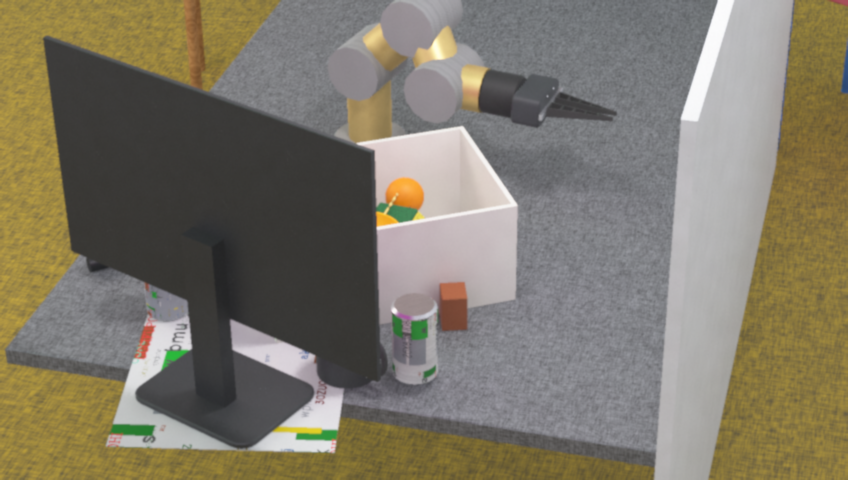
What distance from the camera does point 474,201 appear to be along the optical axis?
293.4 cm

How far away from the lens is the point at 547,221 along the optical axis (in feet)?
9.93

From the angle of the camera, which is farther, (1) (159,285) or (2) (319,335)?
(1) (159,285)

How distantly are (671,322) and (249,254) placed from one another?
567 mm

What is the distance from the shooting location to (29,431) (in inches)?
140.21

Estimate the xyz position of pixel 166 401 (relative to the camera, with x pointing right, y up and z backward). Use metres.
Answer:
(-0.367, -0.230, -2.602)

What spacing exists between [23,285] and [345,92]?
1202 millimetres

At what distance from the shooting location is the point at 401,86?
343.9 cm

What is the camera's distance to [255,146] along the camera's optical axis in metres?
2.34

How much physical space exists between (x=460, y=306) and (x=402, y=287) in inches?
3.65

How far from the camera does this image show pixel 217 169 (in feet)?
7.90

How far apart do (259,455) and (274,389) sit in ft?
2.94

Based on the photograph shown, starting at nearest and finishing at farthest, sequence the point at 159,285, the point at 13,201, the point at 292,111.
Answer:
the point at 159,285, the point at 292,111, the point at 13,201

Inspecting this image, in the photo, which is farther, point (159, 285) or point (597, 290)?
point (597, 290)

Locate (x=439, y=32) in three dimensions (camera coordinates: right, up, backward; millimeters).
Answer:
(25, 340, -2993)

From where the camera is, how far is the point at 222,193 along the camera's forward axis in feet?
7.95

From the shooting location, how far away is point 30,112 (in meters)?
4.67
